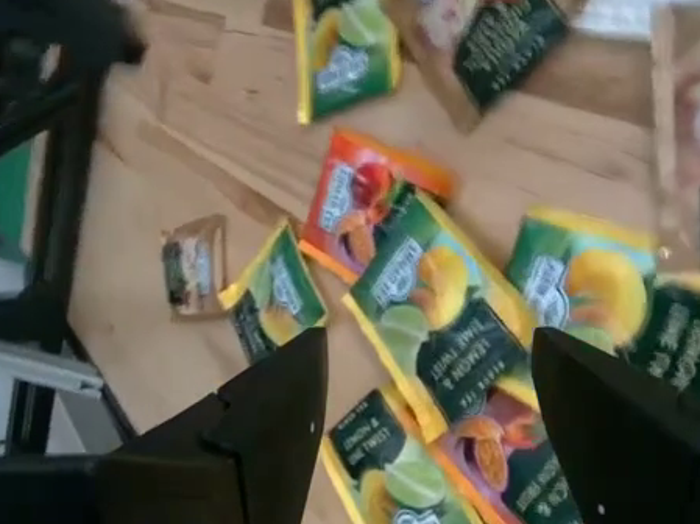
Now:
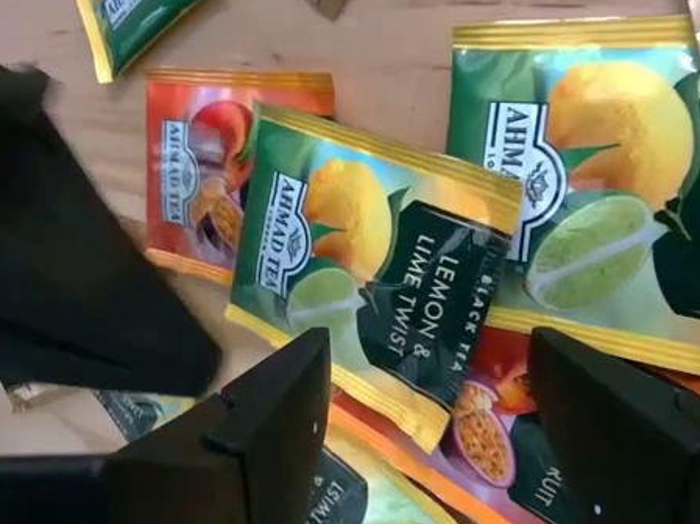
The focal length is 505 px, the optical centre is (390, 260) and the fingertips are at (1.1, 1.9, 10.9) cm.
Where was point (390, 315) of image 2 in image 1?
[439, 354]
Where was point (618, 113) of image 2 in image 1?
[607, 281]
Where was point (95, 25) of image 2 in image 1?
[307, 86]
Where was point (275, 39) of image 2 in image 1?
[423, 133]
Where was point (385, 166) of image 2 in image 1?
[474, 266]
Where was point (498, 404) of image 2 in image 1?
[504, 438]
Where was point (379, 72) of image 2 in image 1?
[483, 181]
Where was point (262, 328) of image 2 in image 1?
[361, 318]
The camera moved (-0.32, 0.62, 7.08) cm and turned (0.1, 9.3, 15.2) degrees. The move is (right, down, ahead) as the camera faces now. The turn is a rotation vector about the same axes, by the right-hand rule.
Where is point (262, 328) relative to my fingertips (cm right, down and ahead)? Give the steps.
In image 1: (361, 318)
Lens distortion: small
Corrected for the turn = (361, 318) rotated by (-0.1, -9.3, -15.2) degrees = (295, 337)
Shift in x = 295 - 262 = 33 px
Pixels from centre = 295 - 390 = -95 px
Depth = (focal length * move right - pixels from centre * move ahead) / shift = (505 * (-0.32) - (-95) * 7.08) / 33 = (-161.6 - (-672.6)) / 33 = 511 / 33 = 15.5 cm
Right of the camera = (x - centre x) * depth / focal length = (262 - 390) * 15.5 / 505 = -3.9 cm
Down from the camera = (y - centre y) * depth / focal length = (328 - 260) * 15.5 / 505 = 2.1 cm
From the fingertips = (right, down, depth) - fingertips = (-3.9, 2.1, 15.5) - (1.1, 1.9, 10.9) = (-5.0, 0.2, 4.6) cm
Is that point where the fingertips would close? no
